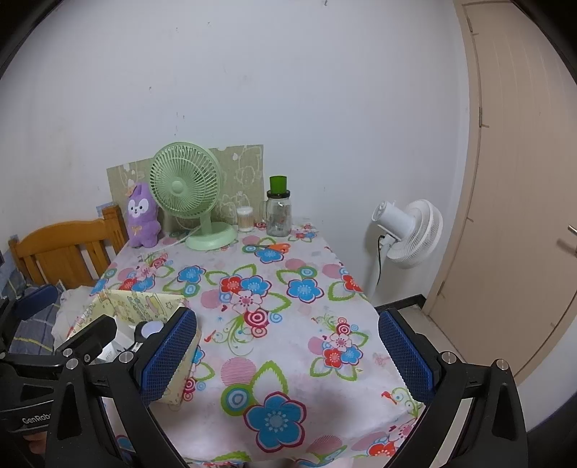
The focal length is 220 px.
Tell me how far into the scene the surface at (406, 171) sits, measured from the camera. Report lengths in centimeters.
83.5 cm
Tell me how far into the scene the surface at (191, 163) sits, measured from the camera. Report lengths in centimeters.
48.0 cm
Tell me how far into the scene the surface at (193, 247) sits, measured from the camera. Report lengths in centimeters.
64.7 cm
Tell me how far into the scene the surface at (194, 263) sits, measured from the camera. Report lengths in centimeters.
57.7 cm
Tell me how far into the scene the surface at (204, 164) sits, measured from the camera. Report lengths in centimeters.
48.8 cm
Tell me how far into the scene the surface at (241, 230) sits, measured from the camera. Report lengths in centimeters.
74.7 cm
